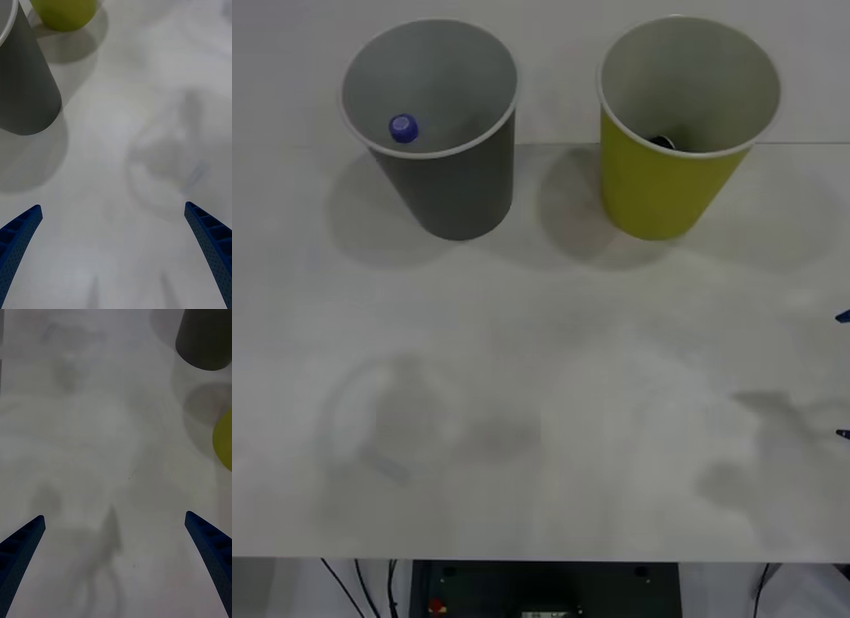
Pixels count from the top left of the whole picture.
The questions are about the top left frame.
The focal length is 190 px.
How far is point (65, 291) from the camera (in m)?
0.35
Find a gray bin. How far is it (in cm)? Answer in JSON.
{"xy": [24, 87], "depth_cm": 29.3}
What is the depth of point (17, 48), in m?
0.24
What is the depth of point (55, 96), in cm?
39.4
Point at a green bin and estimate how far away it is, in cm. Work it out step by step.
Location: (65, 12)
Edges: (38, 15), (94, 15)
Apparent size = 94 - 38 = 56 px
Physical size: about 13.6 cm
Distance from the camera = focal length * physical size / apparent size = 190 * 13.6 / 56 = 46.1 cm
